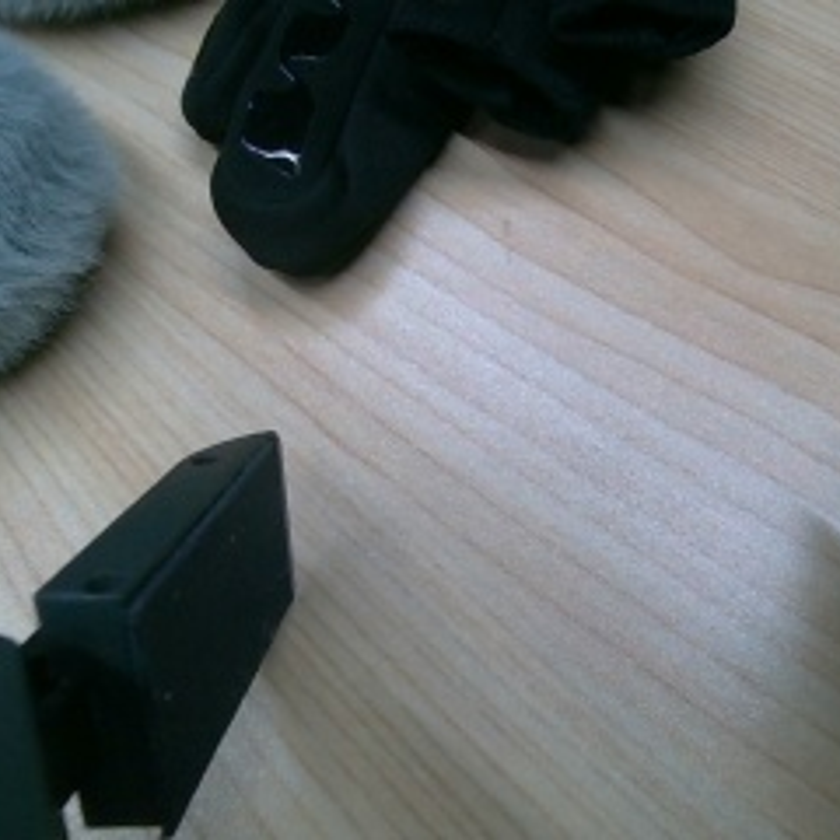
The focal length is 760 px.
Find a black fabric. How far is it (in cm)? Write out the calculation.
Pixel: (344, 124)
Endpoints: (249, 72), (403, 194)
Size in pixels = √((403 − 249)² + (194 − 72)²) = 196 px
Real size ≈ 3.4 cm
Distance = focal length × real size / size in pixels = 760 × 3.4 / 196 = 13.2 cm
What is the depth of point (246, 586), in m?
0.08
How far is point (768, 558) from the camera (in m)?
0.11
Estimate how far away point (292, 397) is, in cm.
11.8
